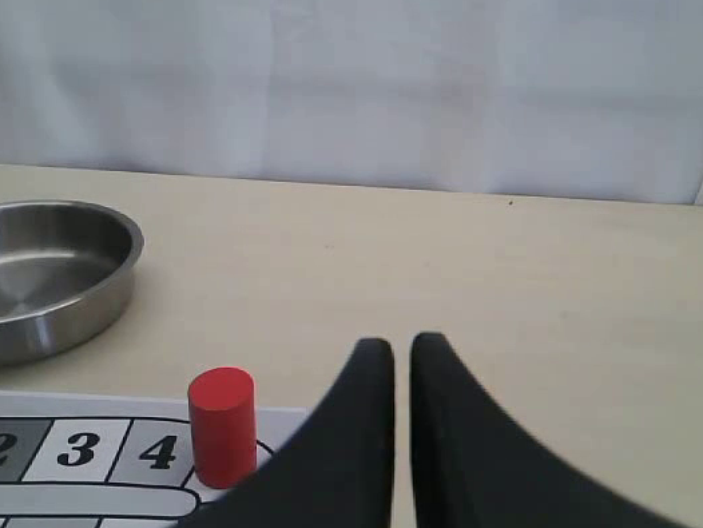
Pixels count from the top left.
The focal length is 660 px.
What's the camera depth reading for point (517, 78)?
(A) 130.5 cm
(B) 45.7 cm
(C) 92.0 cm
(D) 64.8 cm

(D) 64.8 cm

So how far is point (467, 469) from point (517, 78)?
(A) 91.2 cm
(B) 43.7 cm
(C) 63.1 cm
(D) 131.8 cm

(C) 63.1 cm

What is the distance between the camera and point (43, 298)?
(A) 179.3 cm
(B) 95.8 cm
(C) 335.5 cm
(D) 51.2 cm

(D) 51.2 cm

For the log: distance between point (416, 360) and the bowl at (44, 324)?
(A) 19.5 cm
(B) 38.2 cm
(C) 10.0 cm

(B) 38.2 cm

